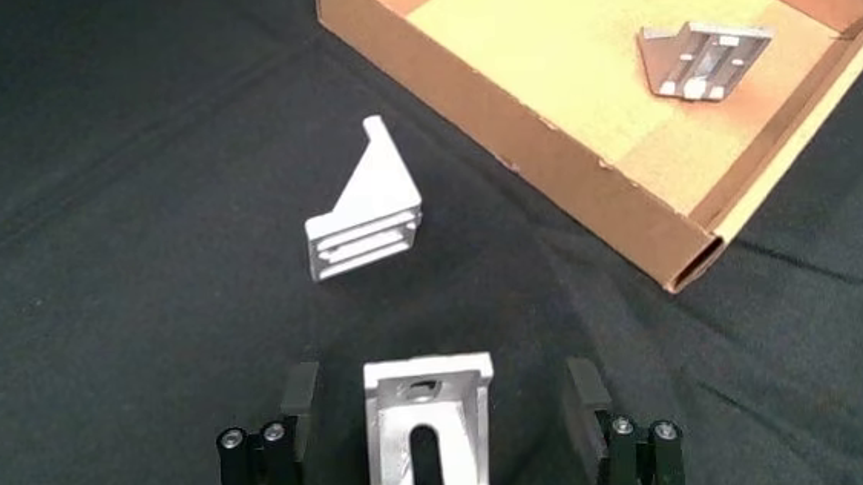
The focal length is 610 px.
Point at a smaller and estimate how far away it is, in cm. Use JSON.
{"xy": [696, 63], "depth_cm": 25.7}
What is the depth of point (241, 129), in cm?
25.6
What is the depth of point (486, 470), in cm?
17.5
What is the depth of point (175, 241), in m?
0.225
